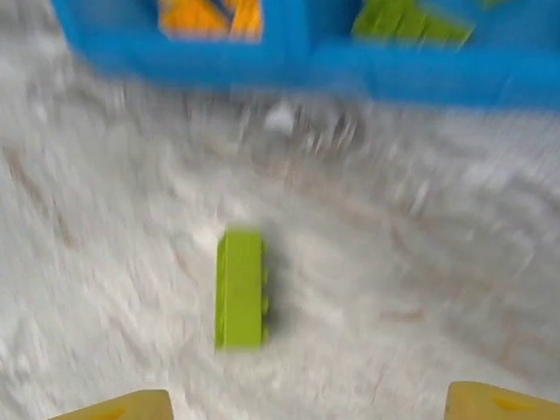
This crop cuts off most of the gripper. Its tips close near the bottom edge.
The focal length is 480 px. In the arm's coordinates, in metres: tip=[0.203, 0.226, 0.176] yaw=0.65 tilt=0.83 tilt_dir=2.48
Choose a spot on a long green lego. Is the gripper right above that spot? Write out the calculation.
Long green lego: at (240, 290)
Spot straight below the gripper: (395, 402)
Error right in the picture ≈ -0.071 m
Error up in the picture ≈ 0.057 m
Picture right, in the arm's axes = (cos(yaw), sin(yaw)) = (cos(0.65), sin(0.65)) = (0.796, 0.605)
Picture up, in the arm's axes = (-sin(yaw), cos(yaw)) = (-0.605, 0.796)
Move = error right × picture right + error up × picture up = -0.071 × (0.796, 0.605) + 0.057 × (-0.605, 0.796) = (-0.091, 0.002) m
Goal = tip + move = (0.203, 0.226) + (-0.091, 0.002) = (0.112, 0.228) m
Distance to move = √((-0.091)² + 0.002²) = 0.091 m
Lined up (within 0.02 m)? 0.091 ≥ 0.02, so no
